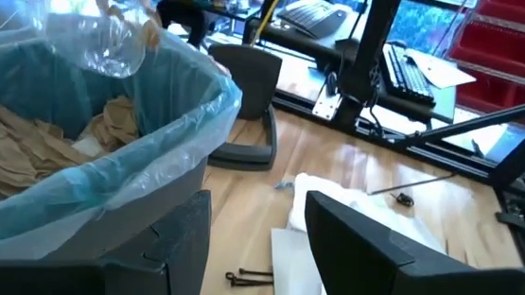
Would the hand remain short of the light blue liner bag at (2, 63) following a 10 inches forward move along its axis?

no

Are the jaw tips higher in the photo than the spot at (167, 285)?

yes

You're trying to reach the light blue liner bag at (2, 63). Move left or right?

left

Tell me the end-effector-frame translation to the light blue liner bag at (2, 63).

left 8.2 inches, up 1.5 inches and forward 7.0 inches

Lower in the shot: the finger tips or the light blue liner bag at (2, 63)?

the finger tips

